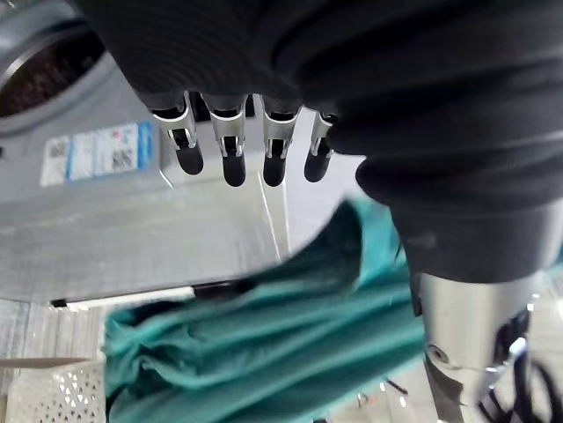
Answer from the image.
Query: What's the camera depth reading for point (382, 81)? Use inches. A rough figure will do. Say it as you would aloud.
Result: Two inches
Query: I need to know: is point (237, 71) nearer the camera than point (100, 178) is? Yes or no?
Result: Yes
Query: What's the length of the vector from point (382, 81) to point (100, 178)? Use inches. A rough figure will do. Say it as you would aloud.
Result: Twelve inches
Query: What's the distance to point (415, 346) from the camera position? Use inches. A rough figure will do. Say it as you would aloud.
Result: Seven inches
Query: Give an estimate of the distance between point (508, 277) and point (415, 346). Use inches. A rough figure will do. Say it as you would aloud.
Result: Five inches
